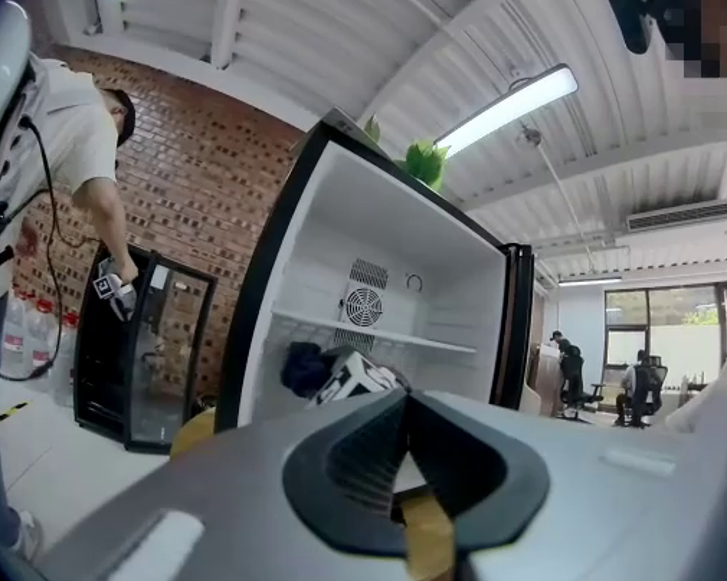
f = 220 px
depth to pixel (294, 235) ... 20.4 centimeters
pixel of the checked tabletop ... not visible
the cloth @ (305, 370) depth from viewpoint ... 32.4 centimeters
depth reading for pixel (530, 158) ... 151.6 centimeters
